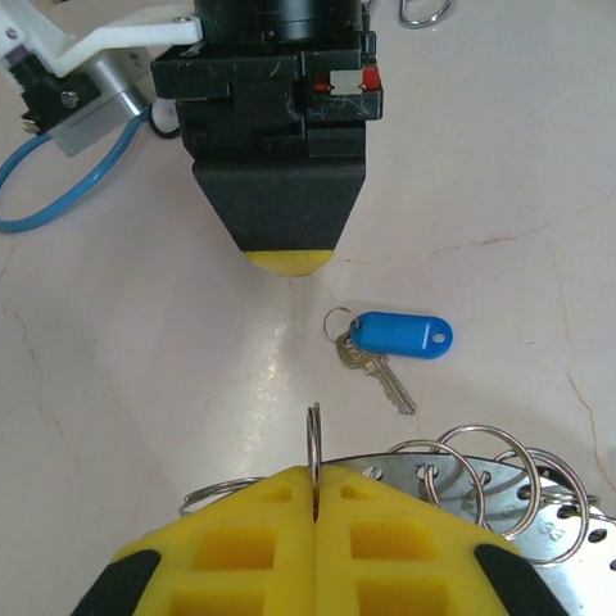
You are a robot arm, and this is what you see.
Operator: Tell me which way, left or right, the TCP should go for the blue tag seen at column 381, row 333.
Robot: Right
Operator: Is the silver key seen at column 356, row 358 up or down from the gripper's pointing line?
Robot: Down
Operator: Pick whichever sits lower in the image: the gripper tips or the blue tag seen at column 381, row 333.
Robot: The gripper tips
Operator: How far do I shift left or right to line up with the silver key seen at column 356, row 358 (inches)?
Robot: Right by 0.8 in
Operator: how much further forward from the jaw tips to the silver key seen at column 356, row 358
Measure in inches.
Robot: 5.5 in
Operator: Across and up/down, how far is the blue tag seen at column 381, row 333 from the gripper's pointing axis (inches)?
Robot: Right by 1.2 in / down by 1.6 in
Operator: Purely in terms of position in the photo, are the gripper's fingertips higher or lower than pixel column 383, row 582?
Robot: Higher
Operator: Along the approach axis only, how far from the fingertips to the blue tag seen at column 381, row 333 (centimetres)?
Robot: 13.9 cm
